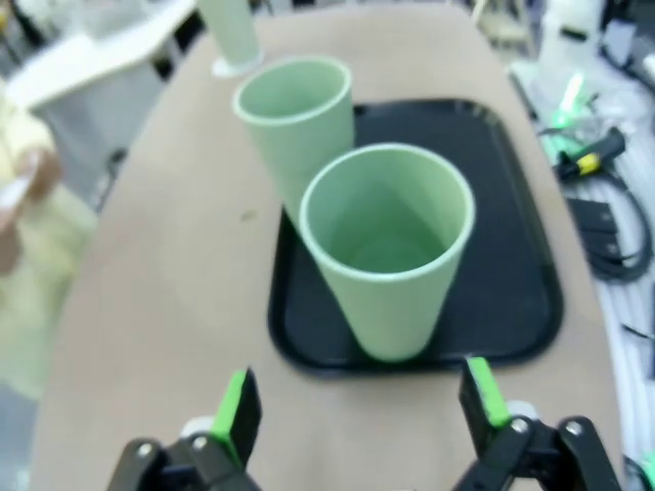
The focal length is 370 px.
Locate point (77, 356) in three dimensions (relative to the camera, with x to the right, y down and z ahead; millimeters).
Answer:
(-287, 120, 349)

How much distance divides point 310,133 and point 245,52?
0.443 metres

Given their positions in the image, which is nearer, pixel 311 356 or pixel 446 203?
pixel 446 203

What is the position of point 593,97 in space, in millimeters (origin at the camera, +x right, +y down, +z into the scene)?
(540, -314, 575)

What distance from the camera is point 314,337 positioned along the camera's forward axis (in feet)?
1.055

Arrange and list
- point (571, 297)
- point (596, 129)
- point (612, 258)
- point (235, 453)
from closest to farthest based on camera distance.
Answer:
point (235, 453)
point (571, 297)
point (612, 258)
point (596, 129)

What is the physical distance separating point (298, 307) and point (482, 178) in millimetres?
240

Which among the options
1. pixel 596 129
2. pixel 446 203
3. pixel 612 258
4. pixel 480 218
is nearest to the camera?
pixel 446 203

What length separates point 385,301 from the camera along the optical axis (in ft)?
0.597

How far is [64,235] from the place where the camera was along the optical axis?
1.689 feet

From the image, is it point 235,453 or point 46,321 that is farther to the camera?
point 46,321

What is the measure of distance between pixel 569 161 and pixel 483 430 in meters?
0.581

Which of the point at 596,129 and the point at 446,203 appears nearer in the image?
the point at 446,203

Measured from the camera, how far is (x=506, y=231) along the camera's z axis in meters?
0.342

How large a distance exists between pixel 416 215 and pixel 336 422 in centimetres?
17.3

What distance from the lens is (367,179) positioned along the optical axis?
221 mm

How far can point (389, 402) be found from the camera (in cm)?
28.1

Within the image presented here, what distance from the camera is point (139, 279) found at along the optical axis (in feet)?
1.279

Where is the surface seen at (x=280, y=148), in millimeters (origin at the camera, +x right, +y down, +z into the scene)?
(-33, -73, 256)

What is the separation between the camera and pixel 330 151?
0.874 ft

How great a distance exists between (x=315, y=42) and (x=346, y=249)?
1.718ft

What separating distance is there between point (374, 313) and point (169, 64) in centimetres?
123.9

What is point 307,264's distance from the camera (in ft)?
1.191
